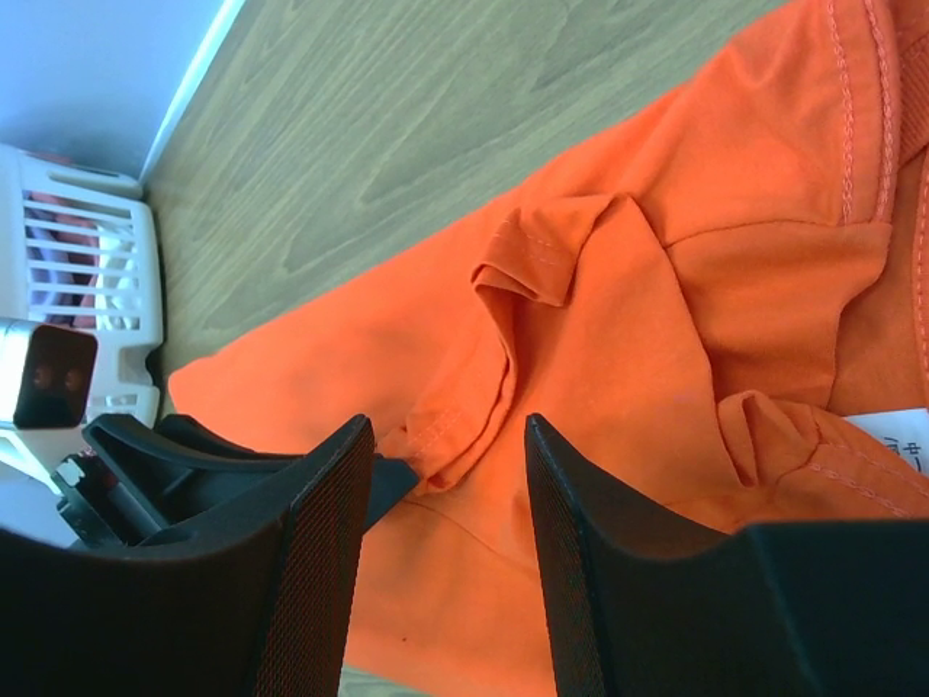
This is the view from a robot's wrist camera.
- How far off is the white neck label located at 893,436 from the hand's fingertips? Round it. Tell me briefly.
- I'd put it at 11 centimeters.
